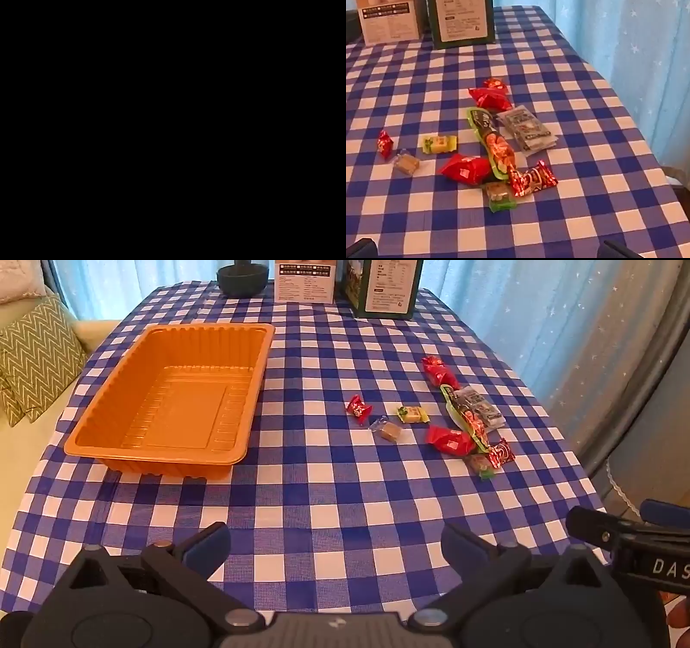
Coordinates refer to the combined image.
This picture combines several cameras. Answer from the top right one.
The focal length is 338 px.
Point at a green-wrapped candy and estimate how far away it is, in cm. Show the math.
Pixel: (501, 197)
Edges: (497, 182), (504, 210)
Size in the image = sqrt((504 - 497)^2 + (210 - 182)^2) = 29 px
Real size: about 3.1 cm
Distance from the camera = focal length * real size / size in the image = 338 * 3.1 / 29 = 36.1 cm
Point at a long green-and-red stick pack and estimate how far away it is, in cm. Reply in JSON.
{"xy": [492, 142], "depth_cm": 39.1}
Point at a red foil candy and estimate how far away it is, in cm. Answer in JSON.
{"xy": [533, 181], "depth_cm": 37.2}
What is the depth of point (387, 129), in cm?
47.9
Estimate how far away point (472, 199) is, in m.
0.37
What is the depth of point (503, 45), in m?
0.66
